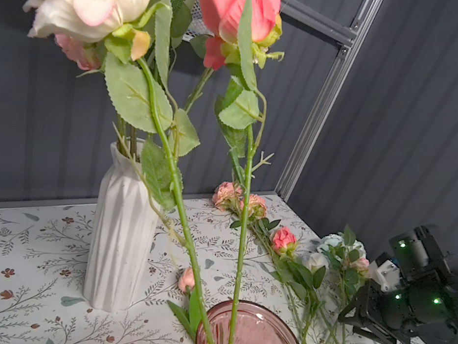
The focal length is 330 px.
[request] Depth comparison between the stem near [173, 166] and the white vase near [125, 217]: which is farther?
[reply] It's the white vase.
[request] For the white vase near [125, 217], is its width over 9.7 cm? True or false?
[reply] false
